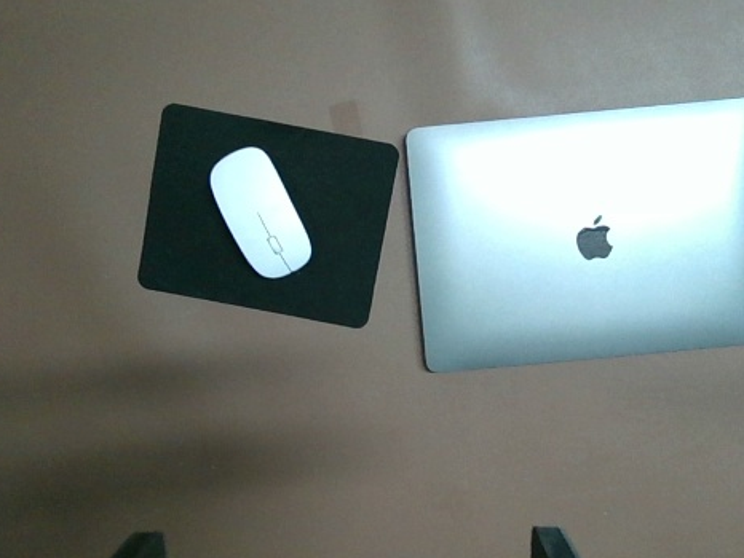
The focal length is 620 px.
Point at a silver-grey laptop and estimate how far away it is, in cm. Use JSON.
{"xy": [589, 235], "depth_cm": 52.9}
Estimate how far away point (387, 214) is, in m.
0.535
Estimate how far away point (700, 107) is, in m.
0.517
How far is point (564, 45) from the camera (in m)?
0.517
